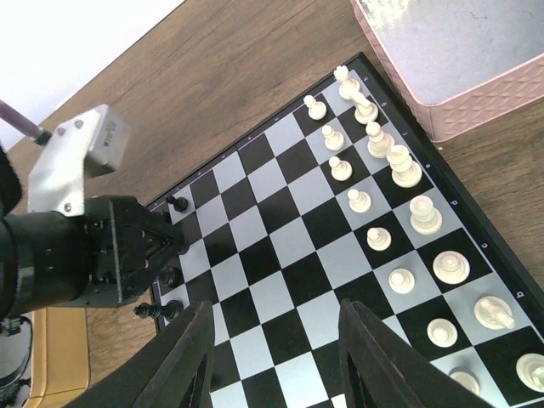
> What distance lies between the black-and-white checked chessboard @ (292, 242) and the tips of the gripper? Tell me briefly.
Measured at the fingertips, my distance to the black-and-white checked chessboard @ (292, 242) is 17.0cm.
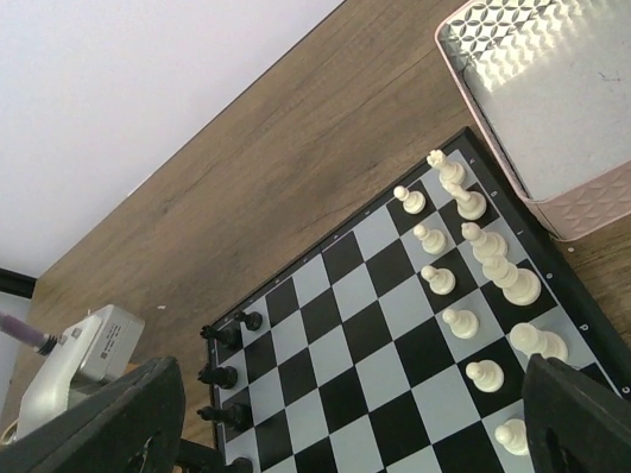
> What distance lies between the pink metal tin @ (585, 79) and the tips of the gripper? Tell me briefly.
Measured at the fingertips, my distance to the pink metal tin @ (585, 79) is 27.7cm.
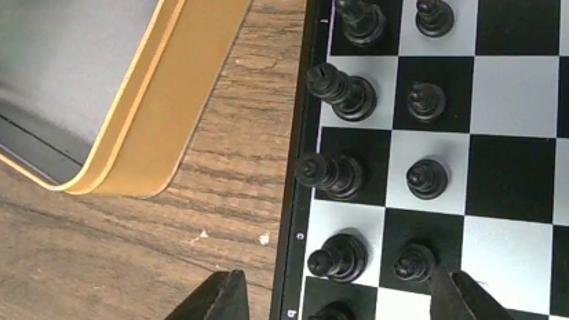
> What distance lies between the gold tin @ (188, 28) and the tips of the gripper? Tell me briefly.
Measured at the fingertips, my distance to the gold tin @ (188, 28) is 17.9cm.
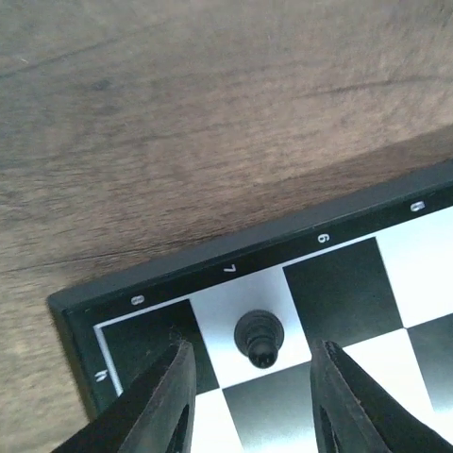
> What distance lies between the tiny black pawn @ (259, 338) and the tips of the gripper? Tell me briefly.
Measured at the fingertips, my distance to the tiny black pawn @ (259, 338) is 1.0cm.
